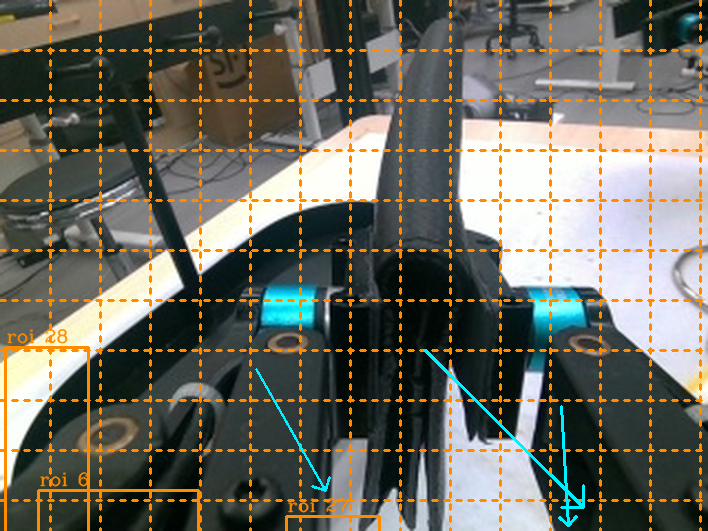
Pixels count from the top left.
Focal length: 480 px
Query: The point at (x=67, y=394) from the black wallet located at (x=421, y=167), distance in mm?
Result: around 273 millimeters
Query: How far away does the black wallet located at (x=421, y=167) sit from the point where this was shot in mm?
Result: around 91 millimeters
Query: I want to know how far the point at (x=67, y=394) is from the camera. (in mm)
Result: around 278 millimeters
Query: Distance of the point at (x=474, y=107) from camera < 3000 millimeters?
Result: yep
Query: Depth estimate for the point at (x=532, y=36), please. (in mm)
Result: around 3196 millimeters
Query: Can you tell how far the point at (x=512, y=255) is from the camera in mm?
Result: around 356 millimeters
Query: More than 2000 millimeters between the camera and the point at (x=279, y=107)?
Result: yep
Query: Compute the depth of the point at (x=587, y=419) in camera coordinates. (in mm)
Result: around 59 millimeters
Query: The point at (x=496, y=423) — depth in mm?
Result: around 86 millimeters
